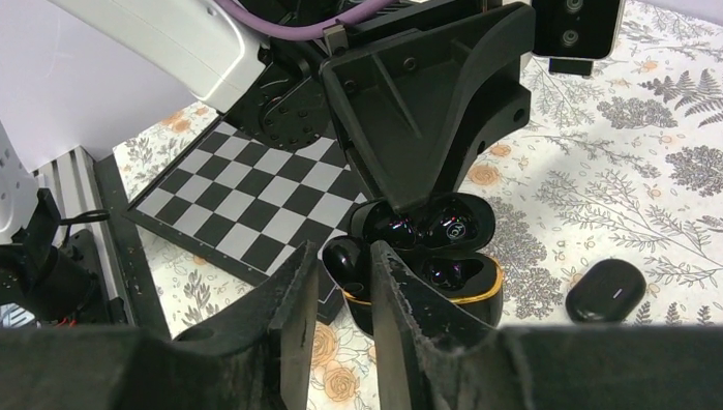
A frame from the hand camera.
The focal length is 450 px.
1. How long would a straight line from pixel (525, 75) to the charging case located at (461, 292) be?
Close to 0.482 m.
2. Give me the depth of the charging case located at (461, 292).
Around 0.142 m.
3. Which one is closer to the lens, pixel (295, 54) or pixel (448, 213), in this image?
Pixel (448, 213) is in front.
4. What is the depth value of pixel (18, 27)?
0.549 m, roughly.
